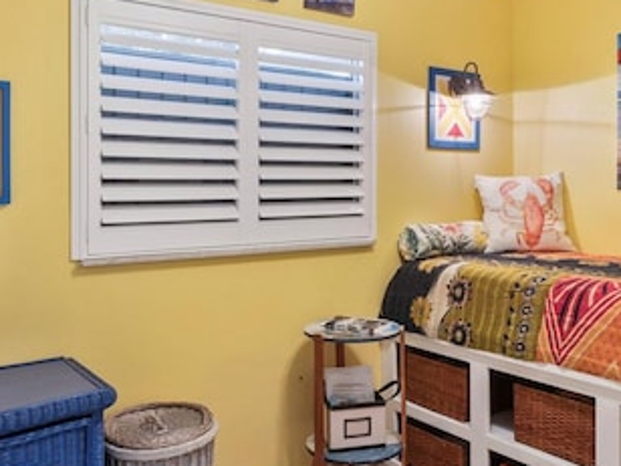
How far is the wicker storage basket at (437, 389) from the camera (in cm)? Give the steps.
Edge pixels: (407, 348), (467, 421)
Physical span ≈ 42.4 cm
Apparent span = √((467 − 407)² + (421 − 348)²) = 94 px
Focal length ≈ 650 px
Distance from the camera = focal length × physical span ÷ apparent span = 650 × 42.4 ÷ 94 = 293.2 cm
